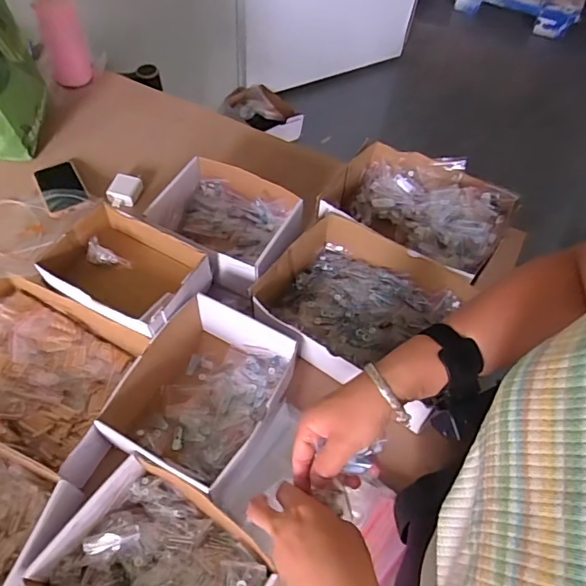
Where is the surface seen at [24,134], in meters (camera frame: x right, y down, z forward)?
(-0.505, -0.298, 0.898)

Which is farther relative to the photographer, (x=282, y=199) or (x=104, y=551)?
(x=282, y=199)

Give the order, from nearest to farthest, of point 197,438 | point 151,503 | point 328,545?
point 328,545 → point 151,503 → point 197,438

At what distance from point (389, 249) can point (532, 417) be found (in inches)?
19.83

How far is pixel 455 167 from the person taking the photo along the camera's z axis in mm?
848

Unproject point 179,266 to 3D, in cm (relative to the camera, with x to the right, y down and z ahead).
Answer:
(-17.8, -4.1, 74.6)

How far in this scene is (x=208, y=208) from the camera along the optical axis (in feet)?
2.857

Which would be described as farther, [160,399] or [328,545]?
[160,399]

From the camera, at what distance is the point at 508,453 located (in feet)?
0.943

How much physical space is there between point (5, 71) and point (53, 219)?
0.895 ft

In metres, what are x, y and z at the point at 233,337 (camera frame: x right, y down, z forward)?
(-0.090, 0.068, 0.724)

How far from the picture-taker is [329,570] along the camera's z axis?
1.157ft

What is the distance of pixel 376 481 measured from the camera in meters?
0.639

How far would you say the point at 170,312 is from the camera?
2.159ft

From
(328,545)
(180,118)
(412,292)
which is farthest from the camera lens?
(180,118)

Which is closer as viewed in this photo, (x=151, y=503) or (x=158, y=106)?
(x=151, y=503)

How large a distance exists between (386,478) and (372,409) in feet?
0.903

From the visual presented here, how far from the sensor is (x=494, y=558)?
0.264 metres

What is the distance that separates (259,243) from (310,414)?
459 mm

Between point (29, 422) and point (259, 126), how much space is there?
158.8 centimetres

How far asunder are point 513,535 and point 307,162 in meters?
0.856

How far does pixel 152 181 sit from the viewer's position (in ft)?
3.119

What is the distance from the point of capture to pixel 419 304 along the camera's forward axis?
0.780m
